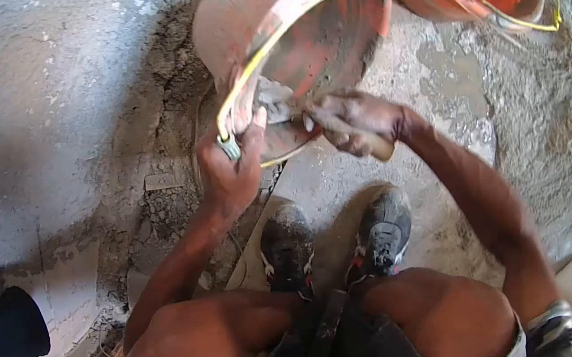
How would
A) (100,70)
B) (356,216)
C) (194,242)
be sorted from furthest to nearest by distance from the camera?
(356,216), (100,70), (194,242)

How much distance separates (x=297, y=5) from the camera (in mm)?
203

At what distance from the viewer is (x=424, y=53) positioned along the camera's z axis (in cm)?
43.3

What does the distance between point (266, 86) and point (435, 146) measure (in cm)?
26.5

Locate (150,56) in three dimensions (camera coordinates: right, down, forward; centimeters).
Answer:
(-25.3, -22.3, 43.1)

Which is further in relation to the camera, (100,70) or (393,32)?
(393,32)

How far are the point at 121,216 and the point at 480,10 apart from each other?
0.76 meters

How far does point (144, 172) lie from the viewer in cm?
54.1

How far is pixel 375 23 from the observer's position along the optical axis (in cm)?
36.8

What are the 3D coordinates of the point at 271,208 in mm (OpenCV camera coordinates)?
(-29, 60, 544)

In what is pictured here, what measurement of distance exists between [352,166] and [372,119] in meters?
0.18

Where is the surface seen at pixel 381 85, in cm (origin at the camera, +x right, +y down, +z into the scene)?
(17.2, -16.6, 45.4)

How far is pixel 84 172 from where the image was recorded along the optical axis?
1.342 ft

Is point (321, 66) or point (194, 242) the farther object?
point (321, 66)

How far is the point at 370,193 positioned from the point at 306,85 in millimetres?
236

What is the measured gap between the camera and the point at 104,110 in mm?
400

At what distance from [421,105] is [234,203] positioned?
0.39 m

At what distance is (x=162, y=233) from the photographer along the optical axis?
23.59 inches

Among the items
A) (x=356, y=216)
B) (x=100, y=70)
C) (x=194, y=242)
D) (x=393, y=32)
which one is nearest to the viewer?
(x=194, y=242)

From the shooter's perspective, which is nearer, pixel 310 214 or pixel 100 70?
pixel 100 70

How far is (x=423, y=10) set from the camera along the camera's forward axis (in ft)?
1.20

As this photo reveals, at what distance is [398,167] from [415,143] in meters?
0.17

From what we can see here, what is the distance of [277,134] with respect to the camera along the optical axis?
395 millimetres
